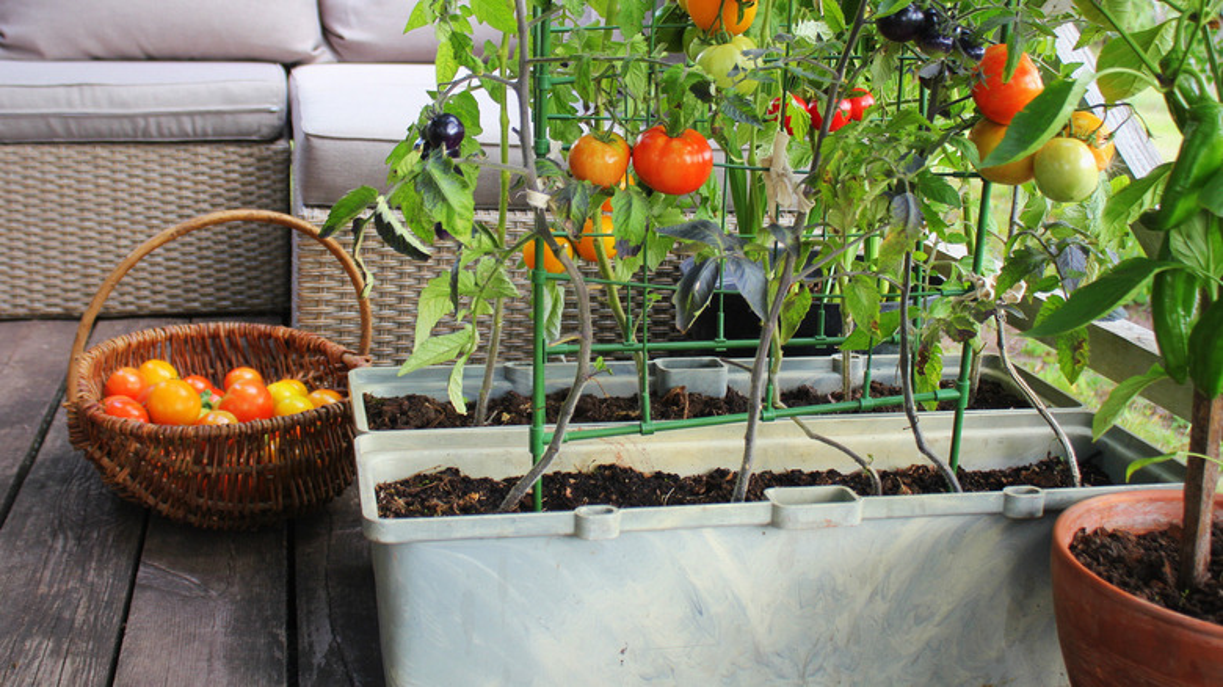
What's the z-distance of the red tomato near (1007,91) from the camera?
around 1.46 metres
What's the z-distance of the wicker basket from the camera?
around 1.81 metres
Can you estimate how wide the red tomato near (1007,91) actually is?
around 0.07 metres
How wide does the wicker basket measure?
around 0.34 metres
